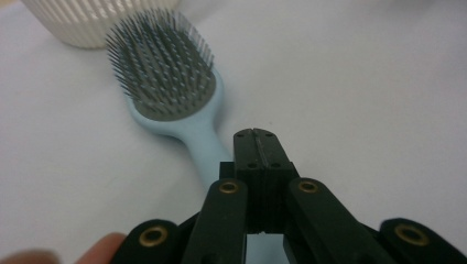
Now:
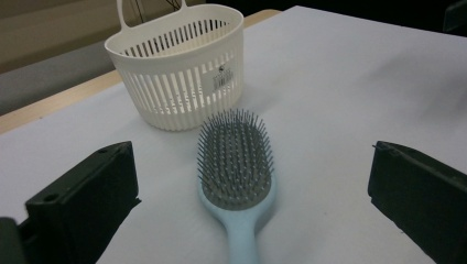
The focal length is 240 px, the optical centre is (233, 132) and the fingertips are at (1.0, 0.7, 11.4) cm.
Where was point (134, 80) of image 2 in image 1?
out of view
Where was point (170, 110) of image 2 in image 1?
[78, 19]
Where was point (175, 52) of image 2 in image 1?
out of view
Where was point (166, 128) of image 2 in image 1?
[85, 45]
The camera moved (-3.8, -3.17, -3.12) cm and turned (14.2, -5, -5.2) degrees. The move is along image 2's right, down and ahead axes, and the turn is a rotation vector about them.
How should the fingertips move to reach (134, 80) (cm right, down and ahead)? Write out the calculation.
Same point in image 1: out of view, so can't triangulate
Depth ≈ 24.4 cm
Right of the camera = (x - centre x) × depth / focal length = (134 - 233) × 24.4 / 240 = -10.1 cm
Down from the camera = (y - centre y) × depth / focal length = (80 - 132) × 24.4 / 240 = -5.3 cm
Offset = (right, down, depth) - fingertips = (-10.1, -5.3, 24.4) - (1.0, 0.7, 11.4) = (-11.1, -6.0, 13.0) cm
Between the fingers? no
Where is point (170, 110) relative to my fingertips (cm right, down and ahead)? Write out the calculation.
Same point in image 1: (78, 19)
Lens distortion: small
With the camera's turn undone = (78, 19) rotated by (-14.2, 5, 5.2) degrees = (124, 78)
Parallax in x = 124 - 170 = -46 px
Pixels from centre = 124 - 233 = -109 px
Depth = (focal length × move right - pixels from centre × move ahead) / parallax = (240 × (-3.8) - (-109) × (-3.12)) / (-46) = (-912 - 340.08) / (-46) = -1252.08 / (-46) = 27.2 cm
Right of the camera = (x - centre x) × depth / focal length = (170 - 233) × 27.2 / 240 = -7.1 cm
Down from the camera = (y - centre y) × depth / focal length = (110 - 132) × 27.2 / 240 = -2.5 cm
Offset = (right, down, depth) - fingertips = (-7.1, -2.5, 27.2) - (1.0, 0.7, 11.4) = (-8.1, -3.2, 15.8) cm
Between the fingers? no
